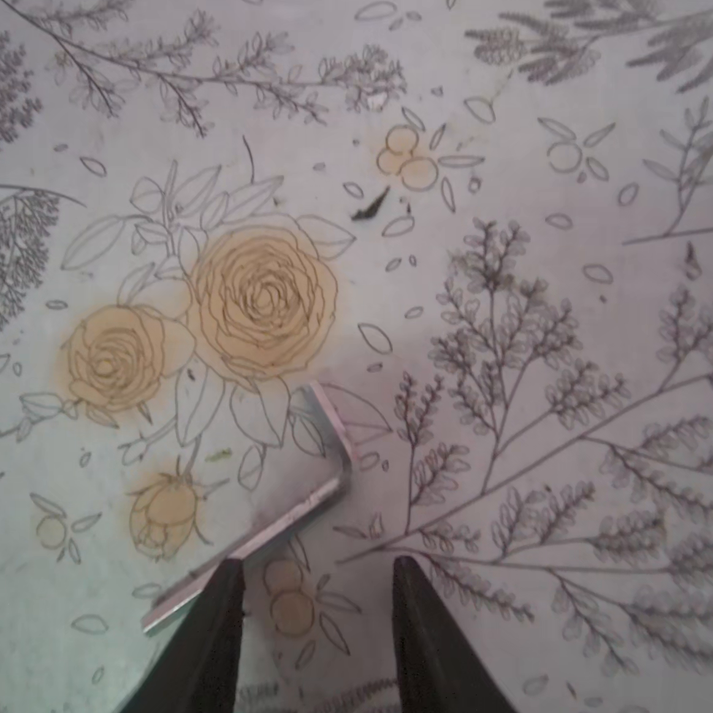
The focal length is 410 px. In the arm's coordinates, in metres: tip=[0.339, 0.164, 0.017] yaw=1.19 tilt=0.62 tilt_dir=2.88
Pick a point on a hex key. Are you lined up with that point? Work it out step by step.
Hex key: at (289, 520)
Where the gripper would land if it went straight down: (314, 575)
Offset right in the image: about -0.006 m
Offset up in the image: about 0.012 m
Image right, in the arm's axes = (cos(yaw), sin(yaw)) = (cos(1.19), sin(1.19)) = (0.372, 0.928)
Image up, in the arm's axes = (-sin(yaw), cos(yaw)) = (-0.928, 0.372)
Move = offset right * image right + offset up * image up = -0.006 * (0.372, 0.928) + 0.012 * (-0.928, 0.372) = (-0.013, -0.001) m
Target = tip + move = (0.339, 0.164) + (-0.013, -0.001) = (0.326, 0.163) m
Distance to move = sqrt((-0.013)^2 + (-0.001)^2) = 0.013 m
Lined up (within 0.02 m)? 0.013 < 0.02, so yes
